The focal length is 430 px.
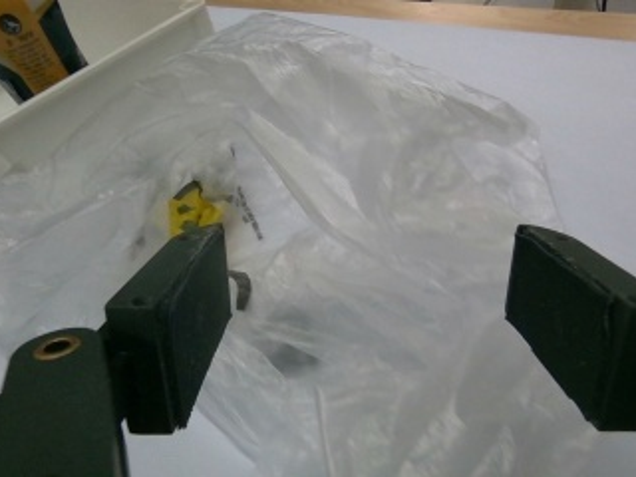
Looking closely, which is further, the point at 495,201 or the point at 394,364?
the point at 495,201

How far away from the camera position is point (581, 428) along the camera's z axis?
0.152 metres

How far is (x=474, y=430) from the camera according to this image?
0.161 m

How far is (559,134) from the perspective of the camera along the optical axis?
25.9 cm

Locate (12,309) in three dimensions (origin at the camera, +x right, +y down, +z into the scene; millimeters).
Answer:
(-174, 40, 257)

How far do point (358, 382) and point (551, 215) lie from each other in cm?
13.1

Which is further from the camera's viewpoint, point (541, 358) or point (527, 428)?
point (527, 428)

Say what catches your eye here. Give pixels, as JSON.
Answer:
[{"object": "crumpled clear plastic bag", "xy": [372, 179]}]

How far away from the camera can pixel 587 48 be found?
0.318 metres

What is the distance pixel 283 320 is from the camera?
20.6 centimetres

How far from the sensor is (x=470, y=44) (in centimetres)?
36.0

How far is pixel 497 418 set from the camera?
0.161 metres

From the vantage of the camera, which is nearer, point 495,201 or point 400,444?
point 400,444

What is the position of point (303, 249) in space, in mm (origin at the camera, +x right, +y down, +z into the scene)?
(-7, 6, 230)

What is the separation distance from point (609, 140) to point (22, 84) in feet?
1.164

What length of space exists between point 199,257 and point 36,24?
25.0 centimetres

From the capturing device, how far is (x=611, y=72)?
0.953ft
